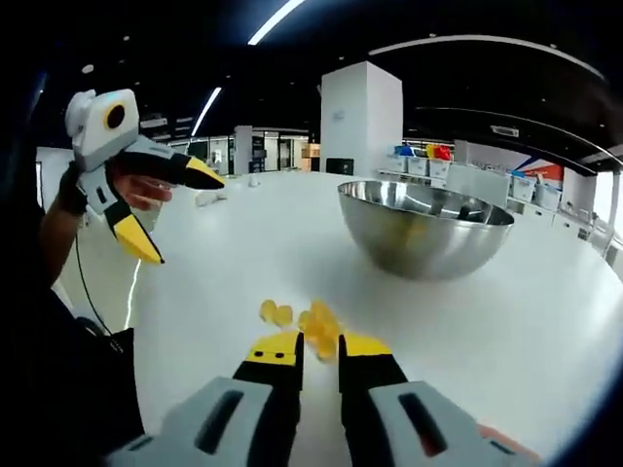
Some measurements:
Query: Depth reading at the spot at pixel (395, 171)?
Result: 2.6 metres
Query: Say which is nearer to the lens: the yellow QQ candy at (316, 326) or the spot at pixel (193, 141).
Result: The yellow QQ candy at (316, 326)
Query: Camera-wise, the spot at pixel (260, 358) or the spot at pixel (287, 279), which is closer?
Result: The spot at pixel (260, 358)
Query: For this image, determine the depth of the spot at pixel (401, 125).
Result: 3.1 metres
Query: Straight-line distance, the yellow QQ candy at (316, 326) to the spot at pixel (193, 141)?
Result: 8.0 metres
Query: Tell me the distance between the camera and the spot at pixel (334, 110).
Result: 2.9 metres
